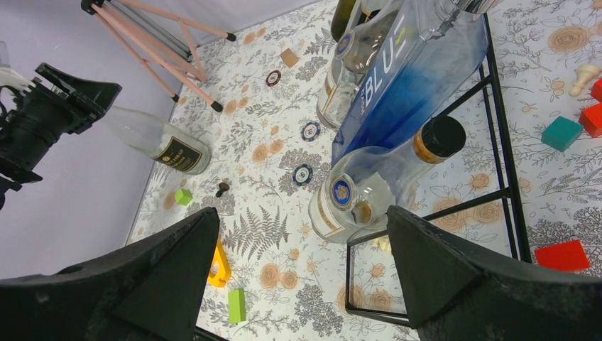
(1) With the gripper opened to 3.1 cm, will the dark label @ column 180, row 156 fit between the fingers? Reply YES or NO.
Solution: NO
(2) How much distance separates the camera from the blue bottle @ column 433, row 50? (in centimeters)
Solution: 21.8
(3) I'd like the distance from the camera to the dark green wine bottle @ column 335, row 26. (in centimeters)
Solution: 53.2
